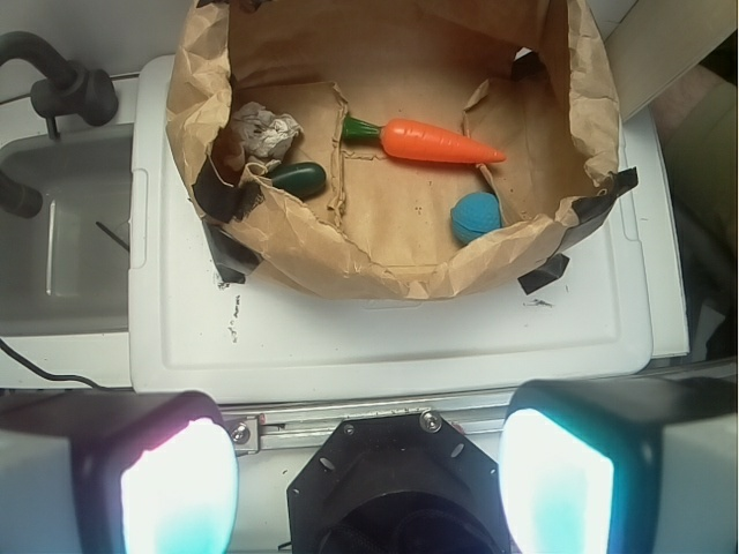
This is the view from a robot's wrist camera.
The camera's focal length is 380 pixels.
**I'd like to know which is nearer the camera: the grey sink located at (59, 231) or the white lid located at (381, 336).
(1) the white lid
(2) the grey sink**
(1) the white lid

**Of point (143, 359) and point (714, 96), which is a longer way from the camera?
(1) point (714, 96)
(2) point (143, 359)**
(1) point (714, 96)

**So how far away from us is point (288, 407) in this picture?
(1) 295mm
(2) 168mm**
(1) 295mm

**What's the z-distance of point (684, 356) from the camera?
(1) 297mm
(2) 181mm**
(1) 297mm

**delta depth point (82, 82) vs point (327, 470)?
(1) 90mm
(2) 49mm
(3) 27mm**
(2) 49mm

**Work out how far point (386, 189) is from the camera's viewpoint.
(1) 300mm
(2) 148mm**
(1) 300mm

